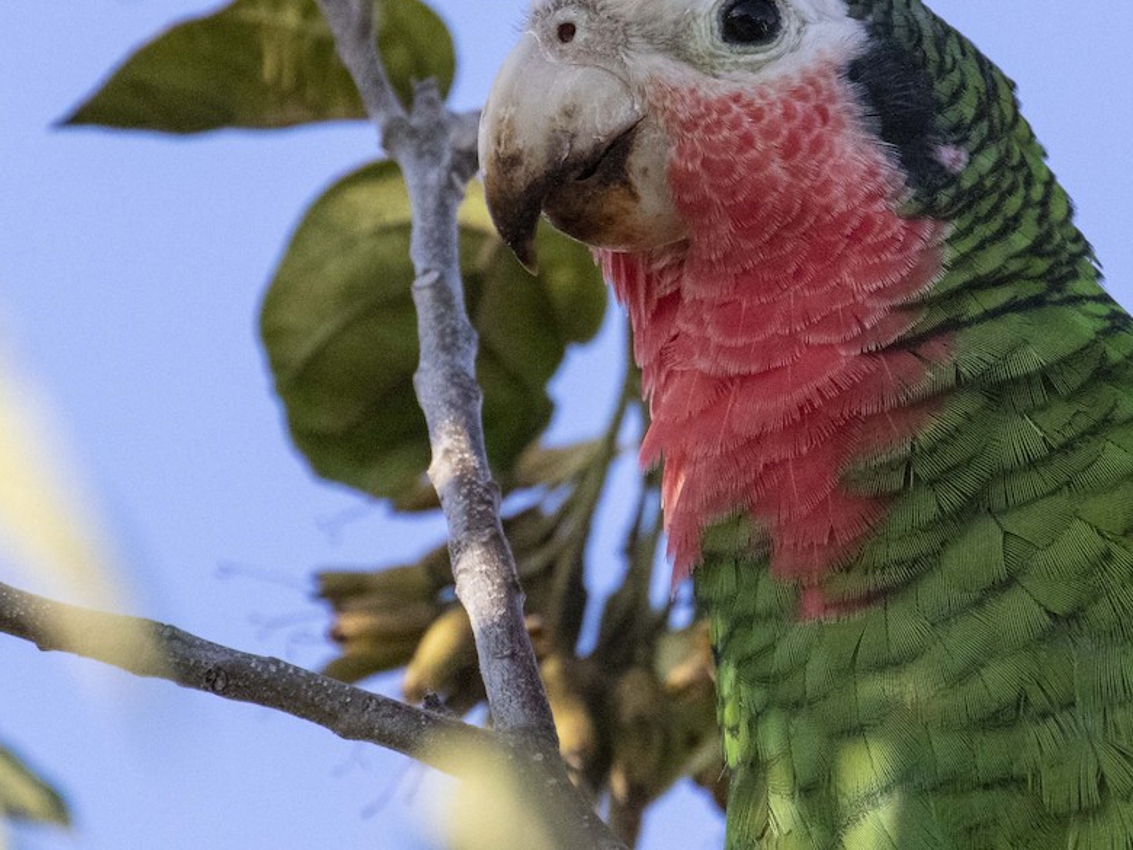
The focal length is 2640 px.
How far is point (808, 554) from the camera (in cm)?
29.7
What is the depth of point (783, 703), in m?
0.296
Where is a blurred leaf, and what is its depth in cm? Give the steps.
Pixel: (263, 67)
Edges: (60, 119), (451, 37)
Size in pixels = √((451 - 60)² + (119 - 37)²) = 400 px
True size ≈ 5.5 cm
Distance from the camera = focal length × true size / size in pixels = 2640 × 5.5 / 400 = 36.3 cm
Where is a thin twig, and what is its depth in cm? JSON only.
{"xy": [451, 369], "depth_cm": 31.4}
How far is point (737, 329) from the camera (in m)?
0.311
